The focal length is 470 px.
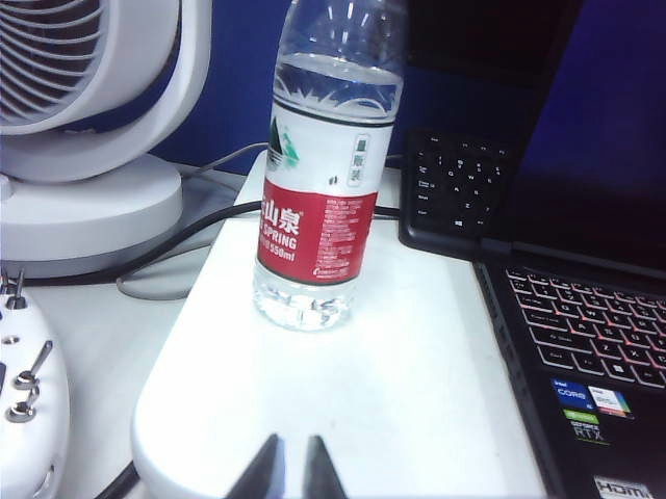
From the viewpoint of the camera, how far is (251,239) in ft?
1.167

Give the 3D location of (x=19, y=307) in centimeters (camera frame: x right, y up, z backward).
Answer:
(-16.1, -2.8, -23.6)

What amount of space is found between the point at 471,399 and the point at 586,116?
21.0 centimetres

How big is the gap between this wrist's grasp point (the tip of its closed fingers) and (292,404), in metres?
0.135

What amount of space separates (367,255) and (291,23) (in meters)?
0.199

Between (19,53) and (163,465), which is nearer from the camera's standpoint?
(163,465)

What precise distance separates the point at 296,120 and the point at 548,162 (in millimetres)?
216

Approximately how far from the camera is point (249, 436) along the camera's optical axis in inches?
7.99

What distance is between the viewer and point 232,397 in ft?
0.721

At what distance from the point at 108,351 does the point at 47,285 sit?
8.8 cm

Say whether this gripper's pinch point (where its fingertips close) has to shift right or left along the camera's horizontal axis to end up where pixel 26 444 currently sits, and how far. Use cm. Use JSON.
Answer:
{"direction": "left", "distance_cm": 10.8}

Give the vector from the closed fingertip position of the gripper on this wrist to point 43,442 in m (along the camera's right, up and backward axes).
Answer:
(-0.105, -0.035, -0.086)

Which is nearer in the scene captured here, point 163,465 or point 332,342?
point 163,465

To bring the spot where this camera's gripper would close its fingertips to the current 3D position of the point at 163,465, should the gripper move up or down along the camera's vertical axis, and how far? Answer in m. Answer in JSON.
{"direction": "down", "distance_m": 0.044}

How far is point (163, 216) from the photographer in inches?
15.14

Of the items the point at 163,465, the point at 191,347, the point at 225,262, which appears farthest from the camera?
the point at 225,262

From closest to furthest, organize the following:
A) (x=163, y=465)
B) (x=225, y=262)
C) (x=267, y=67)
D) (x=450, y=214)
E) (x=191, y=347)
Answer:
(x=163, y=465), (x=191, y=347), (x=225, y=262), (x=450, y=214), (x=267, y=67)

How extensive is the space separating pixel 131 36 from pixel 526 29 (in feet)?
1.030

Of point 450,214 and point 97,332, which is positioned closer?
point 97,332

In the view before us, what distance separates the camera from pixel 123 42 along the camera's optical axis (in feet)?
0.958

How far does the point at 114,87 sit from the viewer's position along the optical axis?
12.53 inches

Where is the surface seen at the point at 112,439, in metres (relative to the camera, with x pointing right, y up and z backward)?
(-0.117, -0.096, -0.242)

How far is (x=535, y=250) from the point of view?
377mm

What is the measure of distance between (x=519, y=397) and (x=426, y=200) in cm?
20.5

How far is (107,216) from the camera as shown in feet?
1.111

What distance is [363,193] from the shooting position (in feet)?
0.765

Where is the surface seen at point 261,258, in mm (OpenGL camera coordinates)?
(-44, -4, -259)
